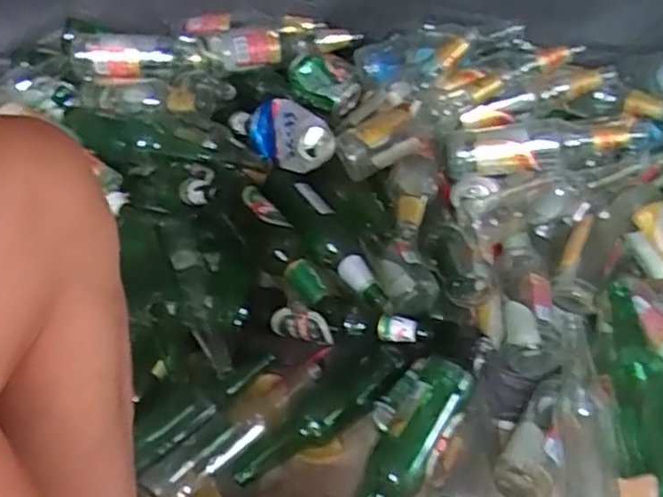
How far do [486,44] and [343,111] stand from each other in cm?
25.9

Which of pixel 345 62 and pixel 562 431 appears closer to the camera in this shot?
pixel 562 431

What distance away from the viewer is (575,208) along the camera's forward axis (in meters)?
0.930

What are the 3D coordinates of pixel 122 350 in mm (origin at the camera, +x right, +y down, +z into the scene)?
(-154, 75, 493)

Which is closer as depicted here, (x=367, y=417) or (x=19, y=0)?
(x=367, y=417)

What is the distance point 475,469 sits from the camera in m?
0.781

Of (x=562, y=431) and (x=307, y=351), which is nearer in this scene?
(x=562, y=431)

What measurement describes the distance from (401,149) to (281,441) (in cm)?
42.5

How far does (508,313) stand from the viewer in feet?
2.831

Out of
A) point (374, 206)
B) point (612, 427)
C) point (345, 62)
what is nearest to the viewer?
point (612, 427)

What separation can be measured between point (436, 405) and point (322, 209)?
33.5 cm

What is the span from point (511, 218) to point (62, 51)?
2.560 feet

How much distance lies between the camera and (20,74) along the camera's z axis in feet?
3.784

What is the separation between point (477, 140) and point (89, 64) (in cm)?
63.4

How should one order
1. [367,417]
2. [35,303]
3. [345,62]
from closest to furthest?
[35,303] < [367,417] < [345,62]

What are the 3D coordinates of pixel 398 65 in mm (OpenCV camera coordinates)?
(104, -281, 1006)

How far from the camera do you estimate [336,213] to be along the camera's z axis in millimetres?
958

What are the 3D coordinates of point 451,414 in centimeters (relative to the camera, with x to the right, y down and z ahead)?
(13.6, 18.9, 74.4)

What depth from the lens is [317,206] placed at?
0.964 meters

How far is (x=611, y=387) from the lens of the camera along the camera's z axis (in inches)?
30.28

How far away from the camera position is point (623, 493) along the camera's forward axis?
2.182 ft

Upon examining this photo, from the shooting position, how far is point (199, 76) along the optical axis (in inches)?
40.93

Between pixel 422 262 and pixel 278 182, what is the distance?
25.7 centimetres
